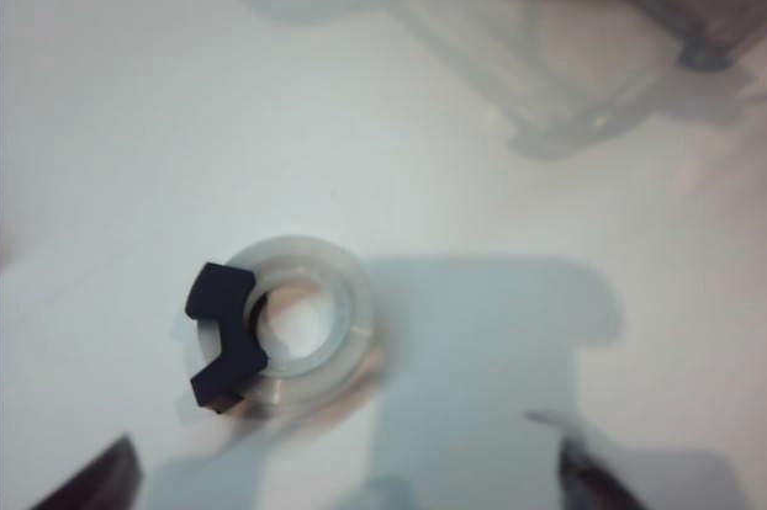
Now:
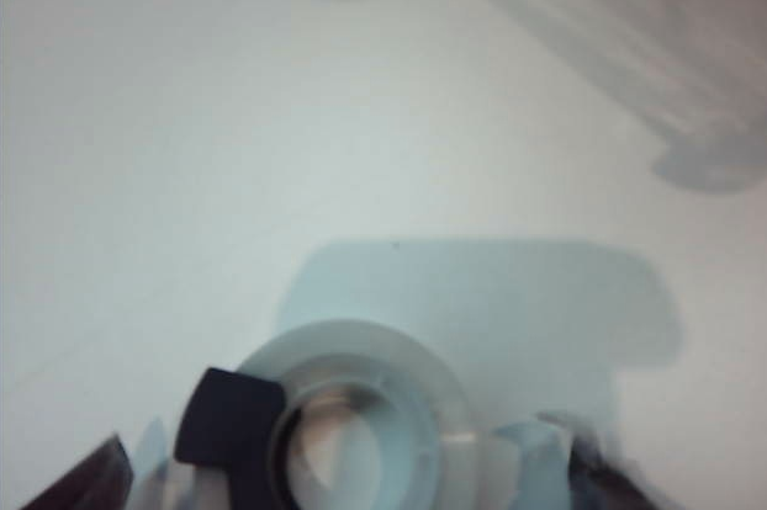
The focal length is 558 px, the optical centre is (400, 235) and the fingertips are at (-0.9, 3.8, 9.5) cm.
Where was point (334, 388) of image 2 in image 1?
[287, 277]
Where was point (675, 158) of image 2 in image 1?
[524, 138]
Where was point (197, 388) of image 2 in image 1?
[200, 274]
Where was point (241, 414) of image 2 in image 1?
[227, 289]
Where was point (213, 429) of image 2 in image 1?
[210, 297]
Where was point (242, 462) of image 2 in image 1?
[227, 315]
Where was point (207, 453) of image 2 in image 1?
[206, 310]
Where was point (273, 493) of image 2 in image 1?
[247, 333]
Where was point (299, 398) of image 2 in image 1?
[264, 283]
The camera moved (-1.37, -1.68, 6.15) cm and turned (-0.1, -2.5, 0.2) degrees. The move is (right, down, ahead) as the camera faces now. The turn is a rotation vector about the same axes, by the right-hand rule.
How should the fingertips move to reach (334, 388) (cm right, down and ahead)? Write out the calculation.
Same point in image 1: (287, 277)
Lens distortion: small
With the camera's turn undone = (287, 277) rotated by (0.1, 2.5, -0.2) degrees = (312, 276)
Parallax in y = 276 − 388 = -112 px
Pixels from centre = 276 − 235 = 41 px
Depth = (focal length × move down − pixels from centre × move ahead) / parallax = (558 × (-1.68) − 41 × 6.15) / (-112) = (-937.44 − 252.15) / (-112) = -1189.59 / (-112) = 10.6 cm
Right of the camera = (x − centre x) × depth / focal length = (334 − 400) × 10.6 / 558 = -1.3 cm
Down from the camera = (y − centre y) × depth / focal length = (388 − 235) × 10.6 / 558 = 2.9 cm
From the fingertips = (right, down, depth) − fingertips = (-1.3, 2.9, 10.6) − (-0.9, 3.8, 9.5) = (-0.4, -0.9, 1.1) cm
Is that point where the fingertips would close? maybe
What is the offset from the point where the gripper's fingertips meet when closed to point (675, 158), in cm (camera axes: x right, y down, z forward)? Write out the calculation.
Same point in image 1: (524, 138)
Lens distortion: small
With the camera's turn undone = (524, 138) rotated by (0.1, 2.5, -0.2) degrees = (550, 135)
Parallax in x = 550 − 675 = -125 px
Pixels from centre = 550 − 400 = 150 px
Depth = (focal length × move right − pixels from centre × move ahead) / parallax = (558 × (-1.37) − 150 × 6.15) / (-125) = (-764.46 − 922.5) / (-125) = -1686.96 / (-125) = 13.5 cm
Right of the camera = (x − centre x) × depth / focal length = (675 − 400) × 13.5 / 558 = 6.7 cm
Down from the camera = (y − centre y) × depth / focal length = (158 − 235) × 13.5 / 558 = -1.9 cm
From the fingertips = (right, down, depth) − fingertips = (6.7, -1.9, 13.5) − (-0.9, 3.8, 9.5) = (7.6, -5.7, 4.0) cm
Is that point where the fingertips would close? no
